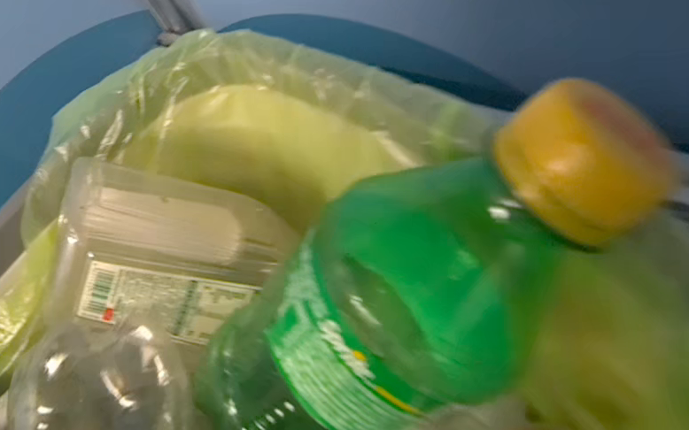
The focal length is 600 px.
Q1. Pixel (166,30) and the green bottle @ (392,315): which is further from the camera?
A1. pixel (166,30)

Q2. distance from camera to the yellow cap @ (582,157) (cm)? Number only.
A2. 13.8

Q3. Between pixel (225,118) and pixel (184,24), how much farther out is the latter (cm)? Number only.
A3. 36.7

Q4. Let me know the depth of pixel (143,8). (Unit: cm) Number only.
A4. 59.3

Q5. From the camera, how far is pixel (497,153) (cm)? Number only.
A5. 15.2

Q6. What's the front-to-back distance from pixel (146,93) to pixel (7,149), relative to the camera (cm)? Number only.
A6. 27.1

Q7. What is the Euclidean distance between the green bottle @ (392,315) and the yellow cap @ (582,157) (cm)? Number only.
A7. 5.0

